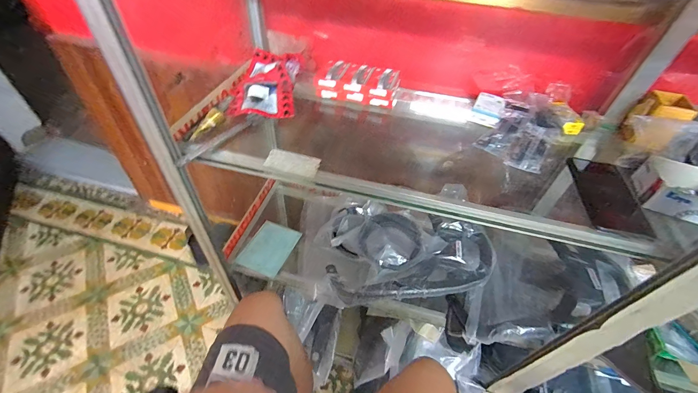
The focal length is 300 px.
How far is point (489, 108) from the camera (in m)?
0.621
